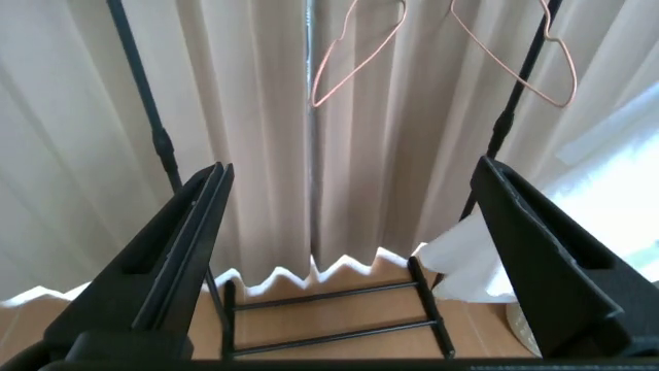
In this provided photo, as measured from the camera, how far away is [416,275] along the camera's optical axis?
1.359 metres

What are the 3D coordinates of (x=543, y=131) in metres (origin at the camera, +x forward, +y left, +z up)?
(1.062, -0.687, 0.172)

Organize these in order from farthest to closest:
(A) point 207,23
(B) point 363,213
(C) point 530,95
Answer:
(B) point 363,213, (C) point 530,95, (A) point 207,23

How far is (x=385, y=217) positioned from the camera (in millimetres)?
1283

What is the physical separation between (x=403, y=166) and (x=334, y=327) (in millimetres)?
628

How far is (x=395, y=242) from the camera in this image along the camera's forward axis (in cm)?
138.1

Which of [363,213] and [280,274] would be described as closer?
[363,213]

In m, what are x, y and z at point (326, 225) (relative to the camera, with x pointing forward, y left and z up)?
(1.156, 0.000, -0.135)

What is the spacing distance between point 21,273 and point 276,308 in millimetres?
887

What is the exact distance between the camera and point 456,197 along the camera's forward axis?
1254 mm

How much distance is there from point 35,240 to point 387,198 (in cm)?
115.4

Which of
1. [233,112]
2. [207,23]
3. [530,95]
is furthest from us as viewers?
[530,95]

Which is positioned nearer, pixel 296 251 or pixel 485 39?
pixel 485 39

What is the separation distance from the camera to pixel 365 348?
116.4cm

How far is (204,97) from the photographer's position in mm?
792

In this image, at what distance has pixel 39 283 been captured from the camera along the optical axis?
120.8 cm

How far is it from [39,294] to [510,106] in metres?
1.661

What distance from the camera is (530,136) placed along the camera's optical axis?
1089mm

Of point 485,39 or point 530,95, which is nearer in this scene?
point 485,39

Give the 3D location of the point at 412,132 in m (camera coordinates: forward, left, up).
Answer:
(1.020, -0.259, 0.161)

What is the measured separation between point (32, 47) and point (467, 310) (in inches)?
58.69

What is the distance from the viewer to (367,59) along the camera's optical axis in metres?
0.805

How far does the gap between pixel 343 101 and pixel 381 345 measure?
2.785ft
